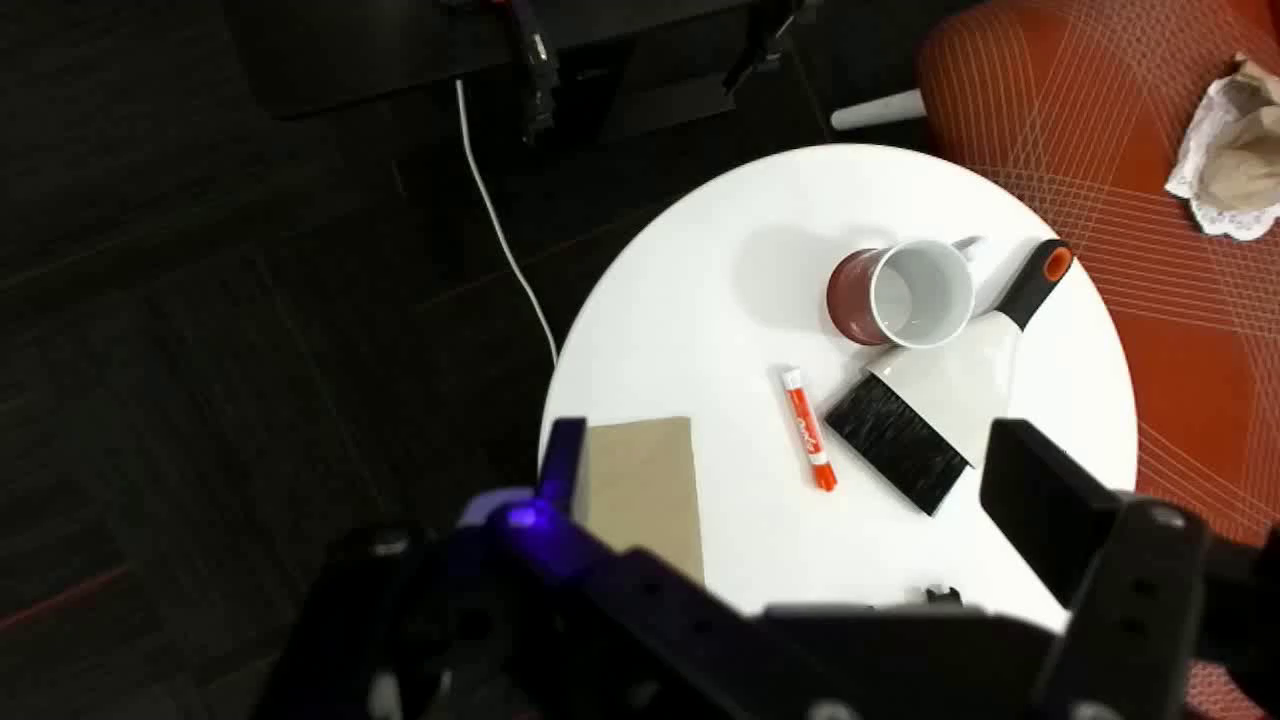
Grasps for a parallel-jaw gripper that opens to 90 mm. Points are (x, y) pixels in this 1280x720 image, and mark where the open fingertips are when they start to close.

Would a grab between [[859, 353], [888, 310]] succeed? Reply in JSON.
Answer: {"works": true}

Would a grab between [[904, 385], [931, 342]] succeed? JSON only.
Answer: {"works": false, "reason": "finger_hits_object"}

